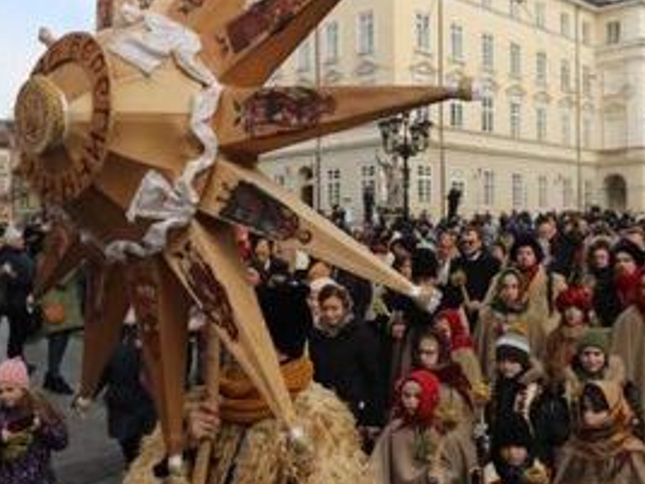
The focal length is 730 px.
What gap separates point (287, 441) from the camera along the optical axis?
229cm

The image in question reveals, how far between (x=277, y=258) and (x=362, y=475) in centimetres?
522

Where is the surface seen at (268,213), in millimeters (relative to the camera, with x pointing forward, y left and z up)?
(2035, 140, 80)

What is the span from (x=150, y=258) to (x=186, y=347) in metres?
0.34

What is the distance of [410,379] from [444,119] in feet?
122

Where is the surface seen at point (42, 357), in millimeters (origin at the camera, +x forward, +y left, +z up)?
(11504, 4142, -1740)

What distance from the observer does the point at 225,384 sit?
255cm

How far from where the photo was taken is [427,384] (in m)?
4.21

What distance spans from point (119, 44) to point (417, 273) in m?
5.12

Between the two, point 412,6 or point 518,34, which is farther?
point 518,34

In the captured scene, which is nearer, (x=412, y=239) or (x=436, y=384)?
(x=436, y=384)

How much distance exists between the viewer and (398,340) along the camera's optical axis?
5995 mm

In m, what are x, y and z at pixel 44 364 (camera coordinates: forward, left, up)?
(10.99, 3.92, -1.77)

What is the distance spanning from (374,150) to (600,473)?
35915 millimetres

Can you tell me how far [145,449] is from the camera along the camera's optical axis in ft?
9.17

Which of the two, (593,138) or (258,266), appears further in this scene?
(593,138)

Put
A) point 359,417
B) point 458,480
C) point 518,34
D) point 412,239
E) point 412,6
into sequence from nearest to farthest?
point 458,480 < point 359,417 < point 412,239 < point 412,6 < point 518,34

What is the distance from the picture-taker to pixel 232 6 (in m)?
2.21

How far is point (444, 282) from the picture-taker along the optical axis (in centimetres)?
725

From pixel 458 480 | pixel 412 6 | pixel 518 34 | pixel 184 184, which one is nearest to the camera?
pixel 184 184

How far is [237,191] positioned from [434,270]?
5132 mm

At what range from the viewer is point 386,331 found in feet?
22.2

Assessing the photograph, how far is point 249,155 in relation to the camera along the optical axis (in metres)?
2.12
